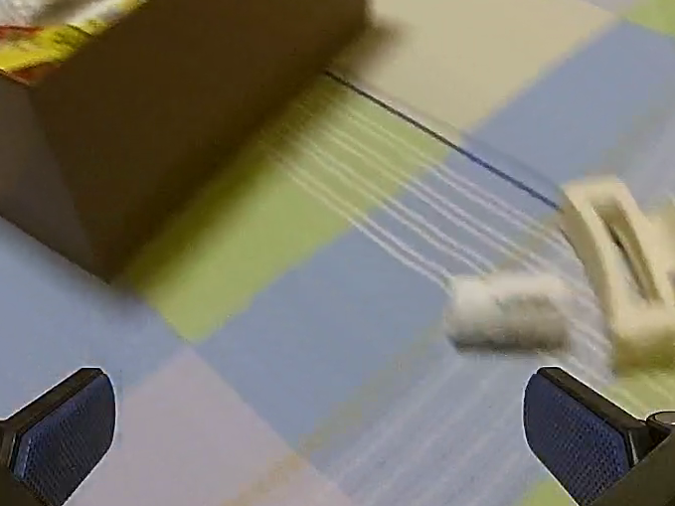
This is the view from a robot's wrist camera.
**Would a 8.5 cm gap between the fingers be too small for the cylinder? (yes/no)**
No.

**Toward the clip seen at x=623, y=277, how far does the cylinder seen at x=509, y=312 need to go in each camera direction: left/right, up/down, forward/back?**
5.1 cm to the right, then 1.2 cm up, then 0.2 cm forward.

